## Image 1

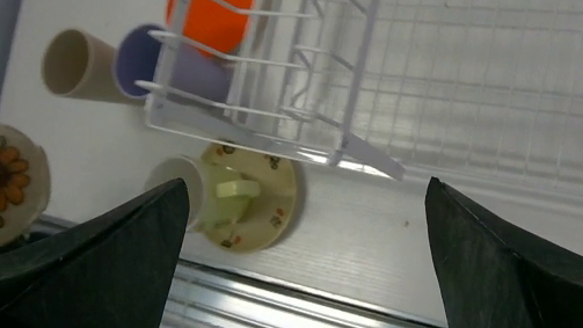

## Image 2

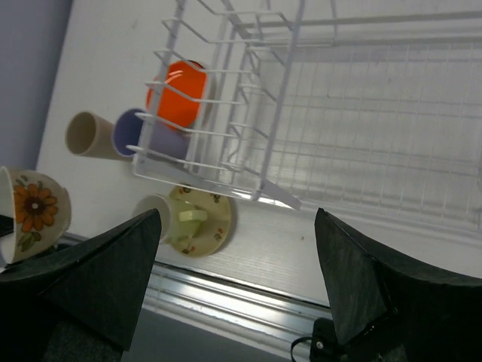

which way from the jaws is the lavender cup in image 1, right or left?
left
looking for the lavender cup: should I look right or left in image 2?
left
